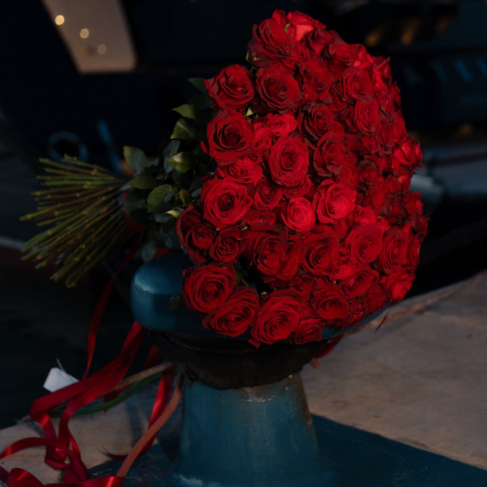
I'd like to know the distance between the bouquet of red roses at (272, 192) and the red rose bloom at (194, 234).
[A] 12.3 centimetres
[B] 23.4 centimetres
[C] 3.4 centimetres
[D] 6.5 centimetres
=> [A]
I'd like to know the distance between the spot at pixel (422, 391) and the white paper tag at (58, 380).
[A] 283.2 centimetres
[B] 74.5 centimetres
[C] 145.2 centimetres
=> [B]
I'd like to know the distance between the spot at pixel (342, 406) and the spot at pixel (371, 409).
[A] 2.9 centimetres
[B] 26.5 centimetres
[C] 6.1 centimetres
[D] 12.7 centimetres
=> [C]
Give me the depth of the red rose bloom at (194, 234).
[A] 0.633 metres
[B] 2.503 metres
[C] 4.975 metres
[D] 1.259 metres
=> [D]
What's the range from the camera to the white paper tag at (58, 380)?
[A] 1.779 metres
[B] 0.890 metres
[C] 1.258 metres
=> [A]
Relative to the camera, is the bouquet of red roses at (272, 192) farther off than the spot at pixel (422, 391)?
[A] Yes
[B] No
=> [B]
